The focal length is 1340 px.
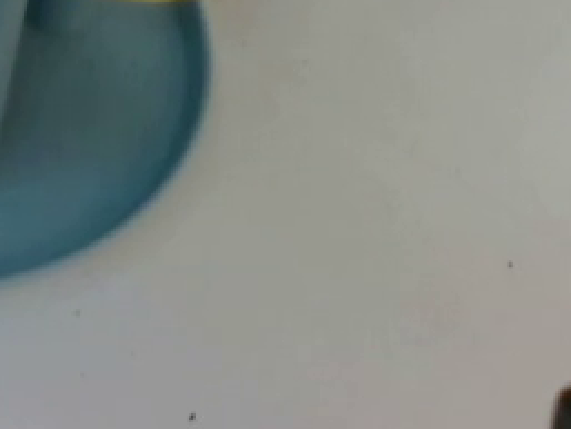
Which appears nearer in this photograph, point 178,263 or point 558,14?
point 178,263

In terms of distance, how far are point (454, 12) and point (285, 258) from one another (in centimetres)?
13.1

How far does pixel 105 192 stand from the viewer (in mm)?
383

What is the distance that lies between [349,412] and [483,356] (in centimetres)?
4.8

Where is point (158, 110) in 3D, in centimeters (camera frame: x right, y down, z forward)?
(-3.8, -3.1, 40.5)

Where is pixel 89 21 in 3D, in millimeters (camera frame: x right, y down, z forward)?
(-60, -60, 409)

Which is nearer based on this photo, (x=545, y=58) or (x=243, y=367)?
(x=243, y=367)

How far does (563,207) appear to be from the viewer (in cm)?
44.2

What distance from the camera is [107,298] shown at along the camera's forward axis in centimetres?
36.7

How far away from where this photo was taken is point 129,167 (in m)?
0.390

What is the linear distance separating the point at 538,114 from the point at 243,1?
10.5 centimetres

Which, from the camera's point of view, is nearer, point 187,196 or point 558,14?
point 187,196

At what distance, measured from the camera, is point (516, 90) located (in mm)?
465

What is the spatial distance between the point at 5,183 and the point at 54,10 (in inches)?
2.35

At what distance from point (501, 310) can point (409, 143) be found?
6.0cm

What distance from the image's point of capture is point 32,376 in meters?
0.347

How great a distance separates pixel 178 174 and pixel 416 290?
77 mm

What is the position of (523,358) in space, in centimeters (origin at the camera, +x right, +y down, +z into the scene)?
(6.7, 4.1, 40.5)

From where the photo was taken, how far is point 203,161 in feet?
1.324

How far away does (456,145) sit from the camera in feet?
1.448

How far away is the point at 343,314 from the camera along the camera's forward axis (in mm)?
391
